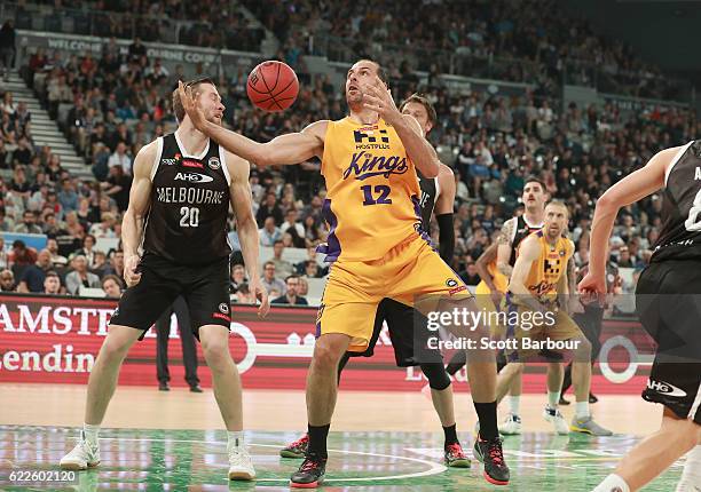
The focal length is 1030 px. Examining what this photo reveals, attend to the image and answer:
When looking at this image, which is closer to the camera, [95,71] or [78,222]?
[78,222]

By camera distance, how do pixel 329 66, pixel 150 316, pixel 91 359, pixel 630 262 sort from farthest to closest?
pixel 329 66 > pixel 630 262 > pixel 91 359 > pixel 150 316

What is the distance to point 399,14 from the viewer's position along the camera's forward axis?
32156 millimetres

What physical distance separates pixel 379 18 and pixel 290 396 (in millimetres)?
19513

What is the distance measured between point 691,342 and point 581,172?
2288cm

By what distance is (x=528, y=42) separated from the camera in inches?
1316

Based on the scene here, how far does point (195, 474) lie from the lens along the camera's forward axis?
21.1 feet

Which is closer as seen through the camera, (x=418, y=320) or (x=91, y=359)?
(x=418, y=320)

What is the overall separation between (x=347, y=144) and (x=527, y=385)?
10.1 metres

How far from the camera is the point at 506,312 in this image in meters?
9.91

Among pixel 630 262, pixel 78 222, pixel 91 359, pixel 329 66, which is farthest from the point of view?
pixel 329 66

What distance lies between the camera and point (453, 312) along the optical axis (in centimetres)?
621

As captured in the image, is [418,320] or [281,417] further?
[281,417]

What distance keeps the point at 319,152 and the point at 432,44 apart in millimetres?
25896

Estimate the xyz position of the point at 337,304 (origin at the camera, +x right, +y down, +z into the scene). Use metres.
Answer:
(-0.08, 0.35, 6.11)

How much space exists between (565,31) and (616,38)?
281cm

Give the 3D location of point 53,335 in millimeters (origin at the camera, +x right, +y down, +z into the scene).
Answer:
(-4074, 1232, 14117)

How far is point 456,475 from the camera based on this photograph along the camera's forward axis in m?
6.82

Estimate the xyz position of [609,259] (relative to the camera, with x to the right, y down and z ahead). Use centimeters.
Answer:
(542, 28, 2153)

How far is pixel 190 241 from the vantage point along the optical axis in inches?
259

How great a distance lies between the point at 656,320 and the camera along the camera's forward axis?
460cm

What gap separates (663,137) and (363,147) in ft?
87.0

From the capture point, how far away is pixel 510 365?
9586 millimetres
